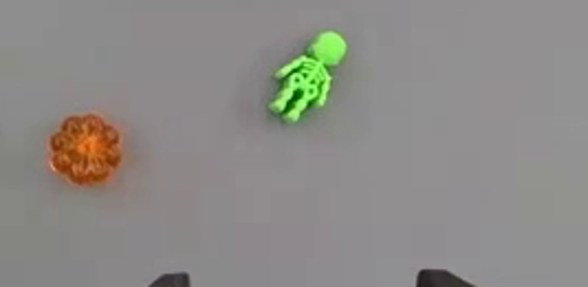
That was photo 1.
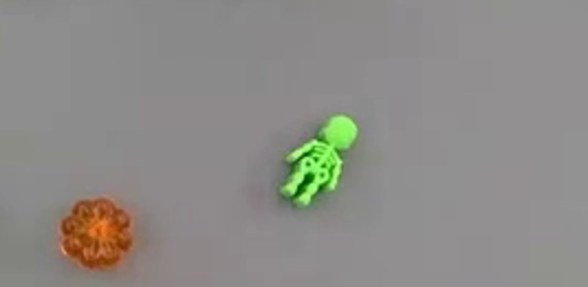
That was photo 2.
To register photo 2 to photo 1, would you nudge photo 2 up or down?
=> Up.
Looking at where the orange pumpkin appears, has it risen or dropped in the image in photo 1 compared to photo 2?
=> Risen.
